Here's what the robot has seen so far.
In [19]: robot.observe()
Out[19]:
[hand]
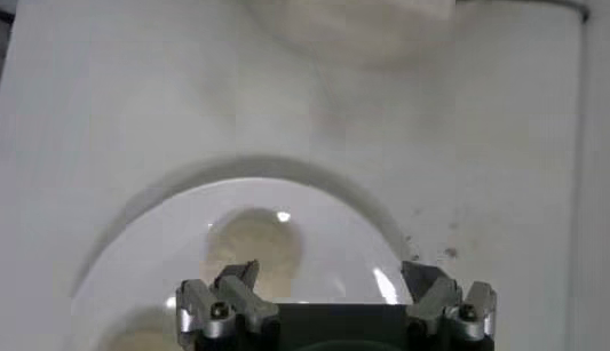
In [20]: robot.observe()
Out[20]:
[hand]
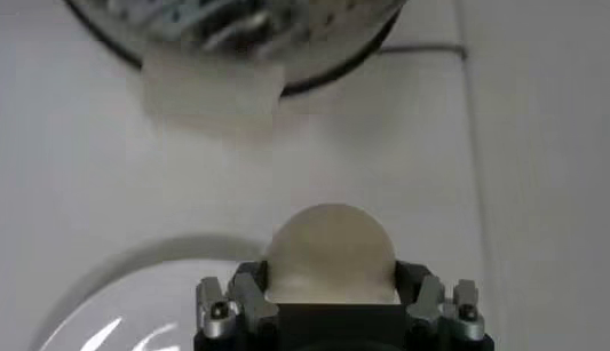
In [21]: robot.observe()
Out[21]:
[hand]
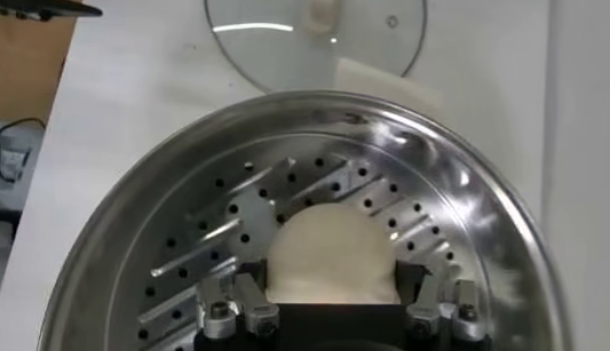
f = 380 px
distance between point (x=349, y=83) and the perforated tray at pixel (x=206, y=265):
29 centimetres
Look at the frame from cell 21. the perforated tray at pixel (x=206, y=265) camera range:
27 centimetres
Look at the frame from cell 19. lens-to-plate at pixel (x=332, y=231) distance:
35 centimetres
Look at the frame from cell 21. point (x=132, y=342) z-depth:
25 centimetres
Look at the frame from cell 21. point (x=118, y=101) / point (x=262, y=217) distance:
26 centimetres
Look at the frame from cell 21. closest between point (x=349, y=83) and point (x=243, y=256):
Point (x=243, y=256)
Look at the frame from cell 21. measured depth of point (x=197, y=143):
22 centimetres
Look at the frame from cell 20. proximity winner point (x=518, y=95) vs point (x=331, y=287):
Point (x=331, y=287)
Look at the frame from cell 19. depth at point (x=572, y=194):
40 centimetres
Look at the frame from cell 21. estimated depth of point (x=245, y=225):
28 centimetres
